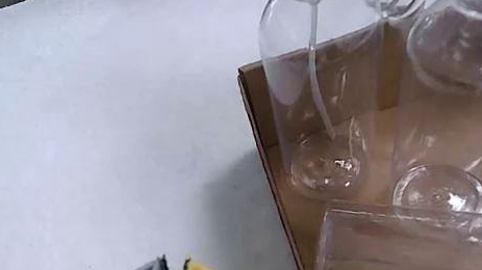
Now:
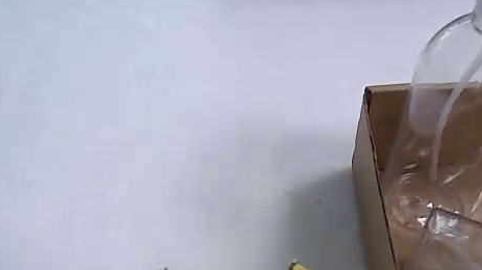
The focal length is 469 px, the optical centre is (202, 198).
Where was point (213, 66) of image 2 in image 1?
[118, 79]
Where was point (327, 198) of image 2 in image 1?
[245, 181]
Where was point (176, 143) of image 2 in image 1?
[94, 164]
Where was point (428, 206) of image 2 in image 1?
[332, 165]
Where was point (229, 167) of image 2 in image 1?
[148, 175]
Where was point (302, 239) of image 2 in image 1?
[227, 227]
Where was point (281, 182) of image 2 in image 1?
[199, 176]
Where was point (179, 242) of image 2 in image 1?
[111, 261]
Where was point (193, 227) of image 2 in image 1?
[122, 243]
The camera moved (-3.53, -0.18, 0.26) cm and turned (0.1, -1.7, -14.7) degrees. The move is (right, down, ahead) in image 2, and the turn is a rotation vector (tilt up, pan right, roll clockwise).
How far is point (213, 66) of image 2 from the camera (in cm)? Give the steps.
Match in image 1: (118, 79)
Lens distortion: small
With the camera's turn undone = (118, 79) rotated by (-0.1, 1.7, 14.7) degrees = (165, 65)
Parallax in x = 165 - 213 = -48 px
Pixels from centre = 165 - 202 = -37 px
Depth = (focal length * move right - pixels from centre * move ahead) / parallax = (469 * (-3.53) - (-37) * 0.26) / (-48) = (-1655.57 - (-9.62)) / (-48) = -1645.95 / (-48) = 34.3 cm
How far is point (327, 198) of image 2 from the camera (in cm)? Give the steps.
Match in image 1: (245, 181)
Lens distortion: small
With the camera's turn undone = (245, 181) rotated by (-0.1, 1.7, 14.7) degrees = (262, 195)
Parallax in x = 262 - 327 = -65 px
Pixels from centre = 262 - 202 = 60 px
Depth = (focal length * move right - pixels from centre * move ahead) / parallax = (469 * (-3.53) - 60 * 0.26) / (-65) = (-1655.57 - 15.6) / (-65) = -1671.17 / (-65) = 25.7 cm
